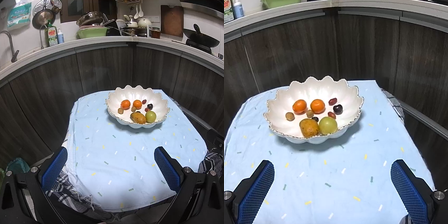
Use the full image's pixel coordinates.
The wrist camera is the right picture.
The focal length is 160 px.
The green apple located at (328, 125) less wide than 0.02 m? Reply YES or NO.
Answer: NO
